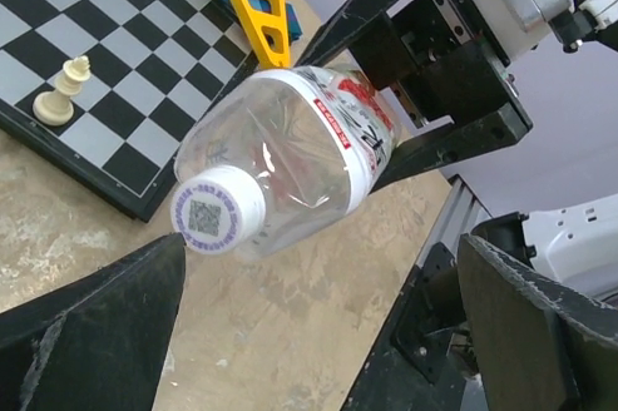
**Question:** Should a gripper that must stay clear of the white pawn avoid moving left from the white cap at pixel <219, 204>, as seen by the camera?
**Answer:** yes

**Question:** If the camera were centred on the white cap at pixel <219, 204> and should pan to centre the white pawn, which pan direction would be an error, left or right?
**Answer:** right

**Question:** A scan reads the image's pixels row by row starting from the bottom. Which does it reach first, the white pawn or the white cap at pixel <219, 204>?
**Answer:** the white cap

